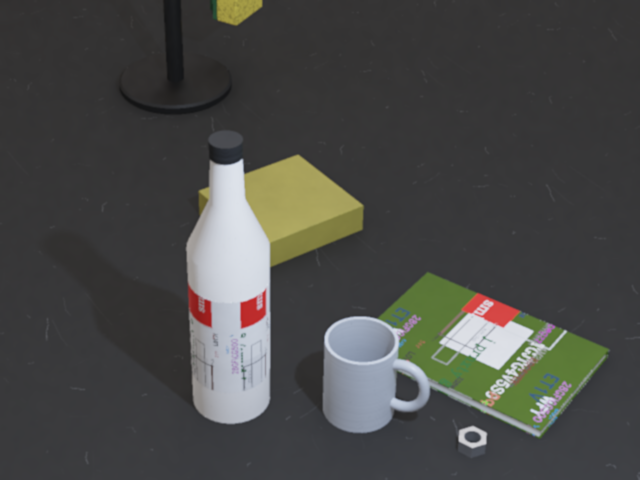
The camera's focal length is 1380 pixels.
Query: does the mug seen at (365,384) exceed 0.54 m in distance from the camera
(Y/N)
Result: Y
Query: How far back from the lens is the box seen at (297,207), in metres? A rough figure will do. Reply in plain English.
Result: The box seen at (297,207) is at a depth of 1.6 m.
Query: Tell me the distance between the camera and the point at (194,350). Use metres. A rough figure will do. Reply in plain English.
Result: Seen from the camera, the point at (194,350) lies at a depth of 1.3 m.
